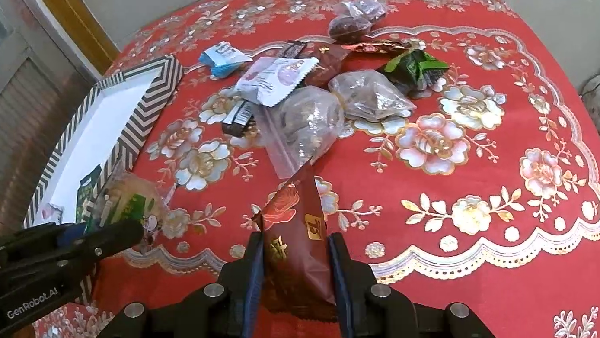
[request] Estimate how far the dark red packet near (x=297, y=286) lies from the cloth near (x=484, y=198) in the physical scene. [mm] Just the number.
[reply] 148
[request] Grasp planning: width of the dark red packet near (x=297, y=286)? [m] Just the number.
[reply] 0.026
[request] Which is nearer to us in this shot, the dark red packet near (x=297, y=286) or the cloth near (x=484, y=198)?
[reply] dark red packet
